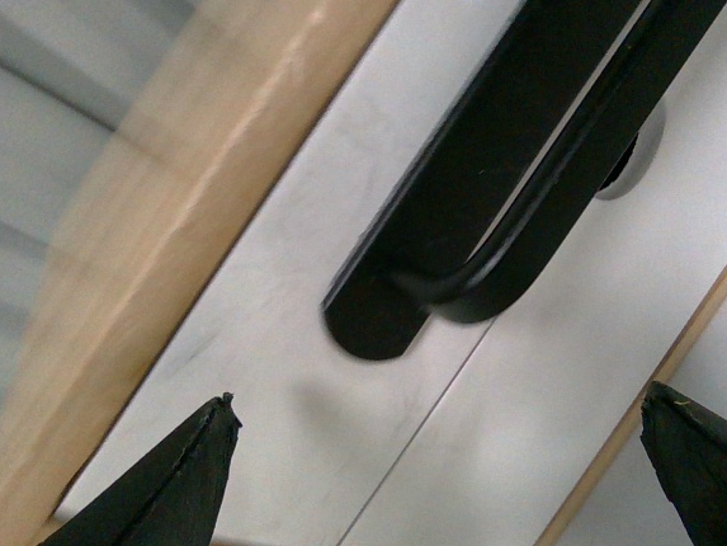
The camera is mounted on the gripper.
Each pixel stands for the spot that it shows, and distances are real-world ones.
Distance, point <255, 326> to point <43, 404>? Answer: 2 inches.
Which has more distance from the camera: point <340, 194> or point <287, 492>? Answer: Point <287, 492>.
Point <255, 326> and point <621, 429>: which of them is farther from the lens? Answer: Point <621, 429>.
